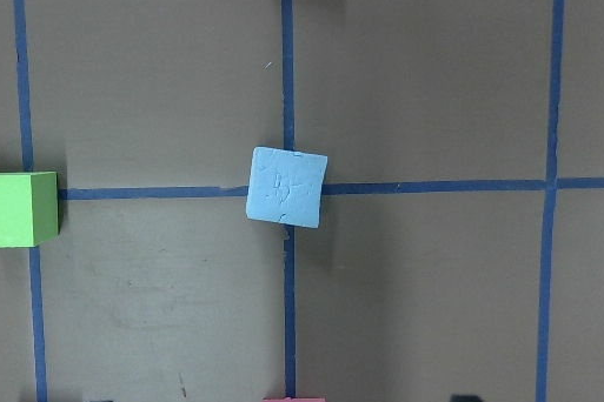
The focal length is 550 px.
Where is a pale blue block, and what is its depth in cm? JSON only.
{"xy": [286, 178], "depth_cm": 44.4}
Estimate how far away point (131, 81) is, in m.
0.50
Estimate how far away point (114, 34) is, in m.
0.49
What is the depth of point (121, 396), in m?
0.53
